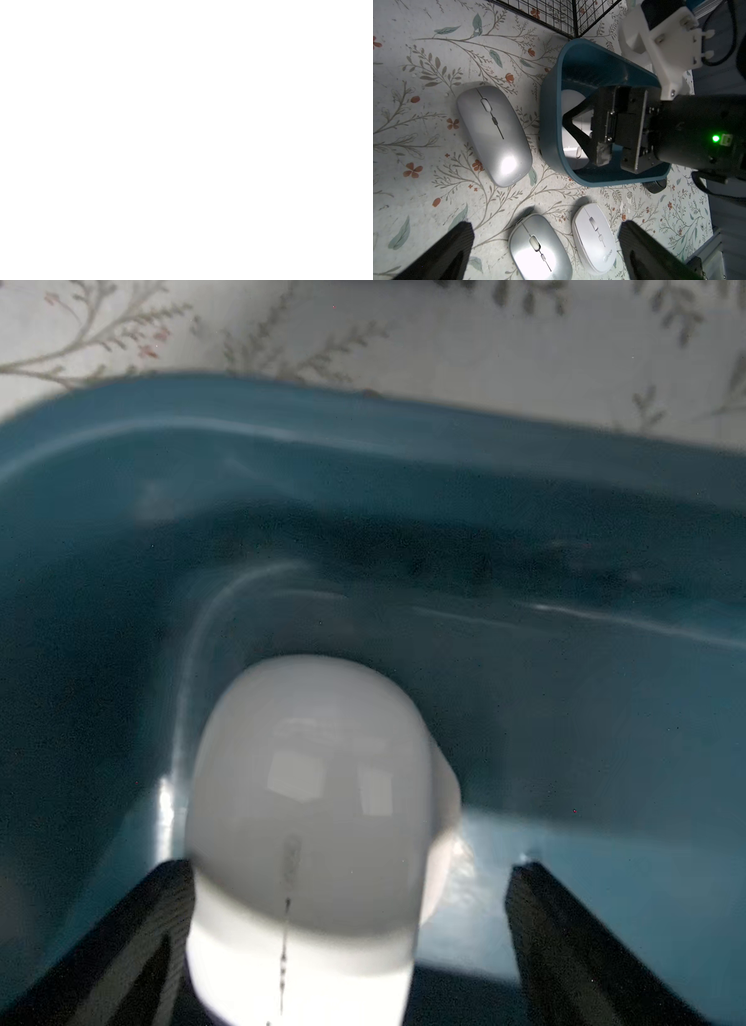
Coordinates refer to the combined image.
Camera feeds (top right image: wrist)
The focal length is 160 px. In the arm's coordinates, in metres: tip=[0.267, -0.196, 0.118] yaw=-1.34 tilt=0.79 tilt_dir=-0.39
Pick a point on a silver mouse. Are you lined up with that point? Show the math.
Silver mouse: at (493, 136)
Where the gripper would land if lowered vertically: (498, 198)
Gap right in the image ≈ -0.014 m
Gap up in the image ≈ 0.065 m
Image right, in the arm's axes = (cos(yaw), sin(yaw)) = (cos(-1.34), sin(-1.34)) = (0.229, -0.973)
Image up, in the arm's axes = (-sin(yaw), cos(yaw)) = (0.973, 0.229)
Move = gap right × image right + gap up × image up = -0.014 × (0.229, -0.973) + 0.065 × (0.973, 0.229) = (0.060, 0.029) m
New position = tip + move = (0.267, -0.196) + (0.060, 0.029) = (0.327, -0.167) m
Length of the move = √(0.060² + 0.029²) = 0.067 m
Lined up (within 0.02 m)? 0.067 ≥ 0.02, so no
